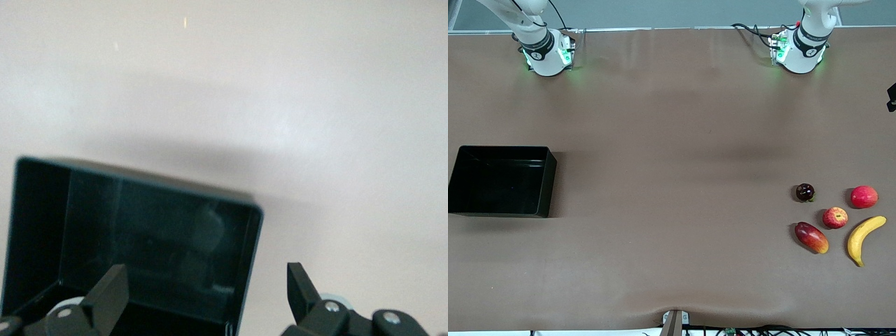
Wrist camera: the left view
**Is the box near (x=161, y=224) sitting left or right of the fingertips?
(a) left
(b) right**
a

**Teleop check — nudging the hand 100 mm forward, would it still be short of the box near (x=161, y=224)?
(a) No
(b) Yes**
b

